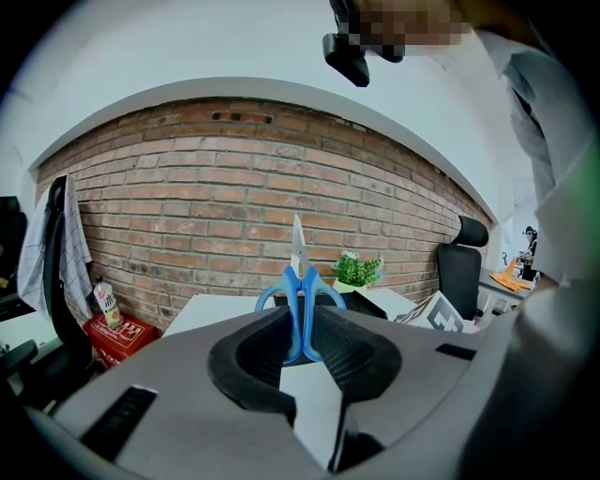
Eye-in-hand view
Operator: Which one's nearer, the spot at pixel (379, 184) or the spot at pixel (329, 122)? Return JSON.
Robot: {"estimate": "spot at pixel (329, 122)"}
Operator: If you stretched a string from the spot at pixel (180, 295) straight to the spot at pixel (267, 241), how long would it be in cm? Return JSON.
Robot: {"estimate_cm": 42.1}
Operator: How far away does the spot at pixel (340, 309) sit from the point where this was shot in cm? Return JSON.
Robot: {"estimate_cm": 9.5}
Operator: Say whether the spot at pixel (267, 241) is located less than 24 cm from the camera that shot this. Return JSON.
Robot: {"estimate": false}
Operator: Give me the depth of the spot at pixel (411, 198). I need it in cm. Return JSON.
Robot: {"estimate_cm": 61.0}
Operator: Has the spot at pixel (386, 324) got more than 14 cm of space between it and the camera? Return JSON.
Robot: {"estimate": false}
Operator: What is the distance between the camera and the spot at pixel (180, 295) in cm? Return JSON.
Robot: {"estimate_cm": 43.7}
